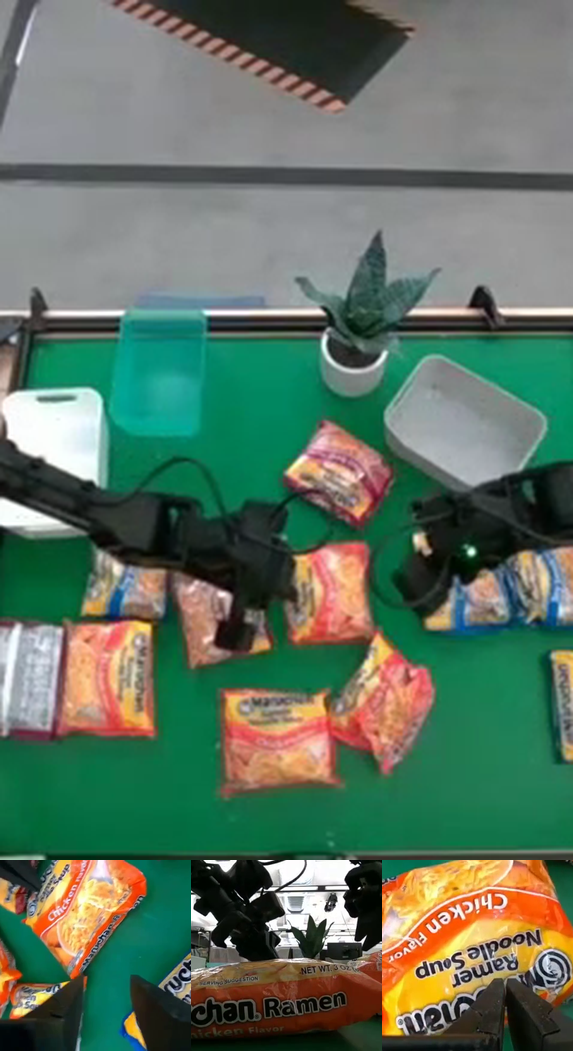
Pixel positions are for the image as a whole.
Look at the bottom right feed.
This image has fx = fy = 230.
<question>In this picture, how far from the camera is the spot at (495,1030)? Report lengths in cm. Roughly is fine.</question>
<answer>about 6 centimeters</answer>
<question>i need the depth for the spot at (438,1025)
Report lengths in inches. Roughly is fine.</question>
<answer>about 4 inches</answer>
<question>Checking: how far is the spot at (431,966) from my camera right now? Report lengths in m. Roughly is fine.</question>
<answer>about 0.11 meters</answer>
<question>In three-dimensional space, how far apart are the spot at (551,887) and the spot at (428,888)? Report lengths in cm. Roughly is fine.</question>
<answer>about 7 centimeters</answer>
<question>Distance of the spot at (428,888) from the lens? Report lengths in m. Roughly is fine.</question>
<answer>about 0.13 meters</answer>
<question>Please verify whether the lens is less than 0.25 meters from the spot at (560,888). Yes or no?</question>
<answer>yes</answer>
